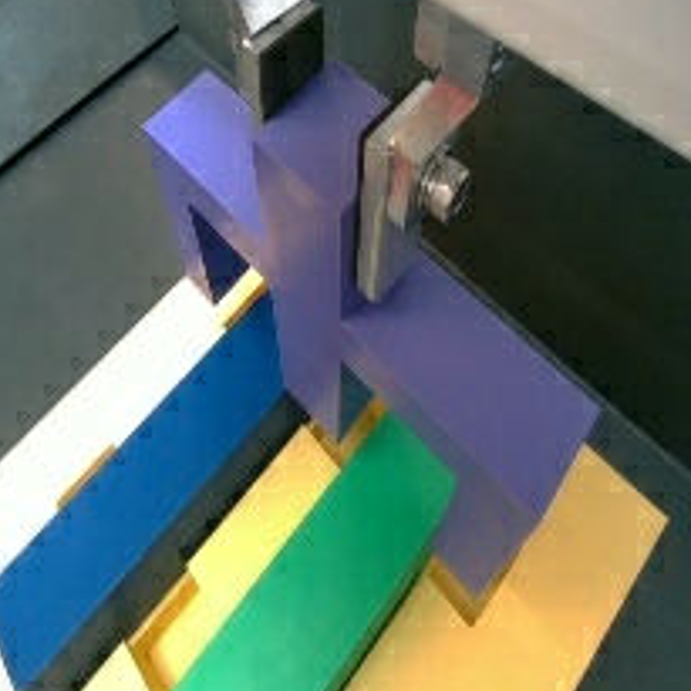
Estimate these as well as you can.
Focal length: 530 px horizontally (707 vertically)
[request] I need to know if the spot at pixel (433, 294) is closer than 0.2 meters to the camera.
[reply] yep
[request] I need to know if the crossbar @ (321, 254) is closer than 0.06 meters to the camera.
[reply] nope
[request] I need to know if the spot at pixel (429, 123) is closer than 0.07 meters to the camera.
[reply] nope
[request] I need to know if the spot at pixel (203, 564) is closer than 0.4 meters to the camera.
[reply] yep
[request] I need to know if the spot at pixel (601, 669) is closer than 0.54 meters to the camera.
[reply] yep
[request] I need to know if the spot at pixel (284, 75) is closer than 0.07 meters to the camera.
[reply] nope
